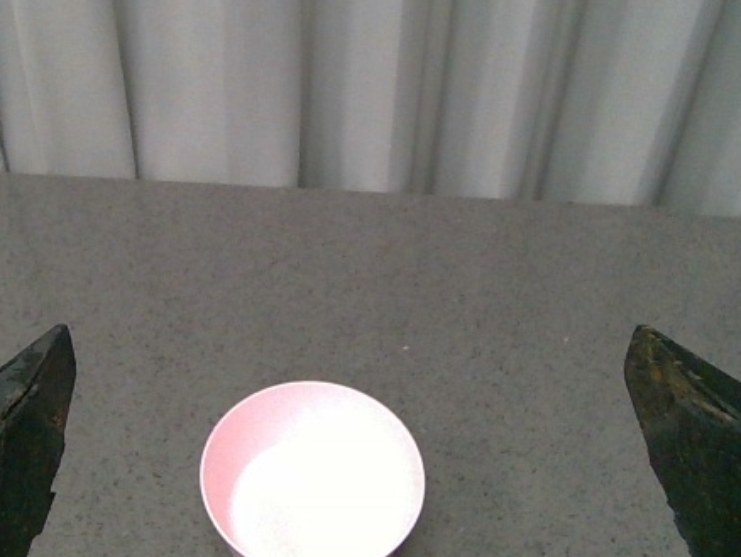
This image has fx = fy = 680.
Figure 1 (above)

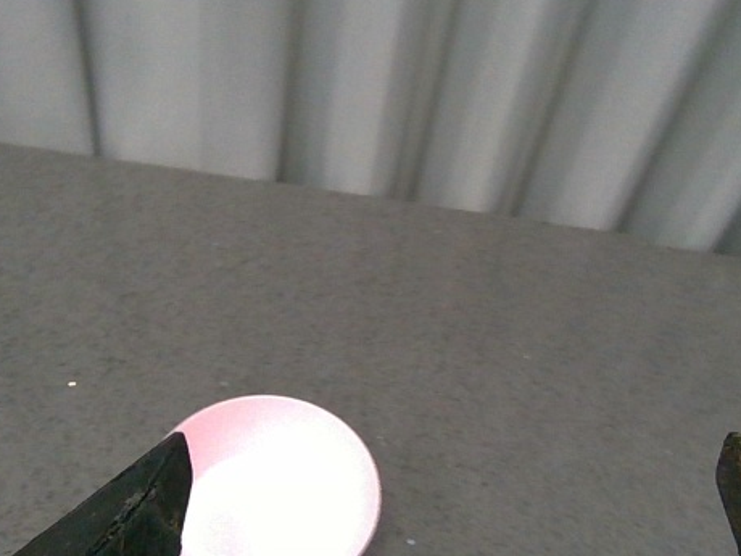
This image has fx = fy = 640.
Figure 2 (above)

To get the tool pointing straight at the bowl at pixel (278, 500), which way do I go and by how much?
7.6 cm left, 22.2 cm down.

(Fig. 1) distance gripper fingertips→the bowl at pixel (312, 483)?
34.8 cm.

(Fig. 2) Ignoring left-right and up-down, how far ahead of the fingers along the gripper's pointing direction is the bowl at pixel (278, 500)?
19.6 cm.

